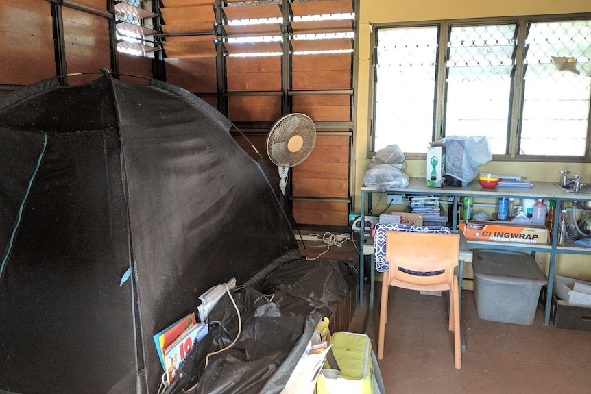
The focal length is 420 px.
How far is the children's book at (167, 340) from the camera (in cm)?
176.7
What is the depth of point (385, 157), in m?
3.219
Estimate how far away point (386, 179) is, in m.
3.002
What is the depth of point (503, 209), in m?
3.129
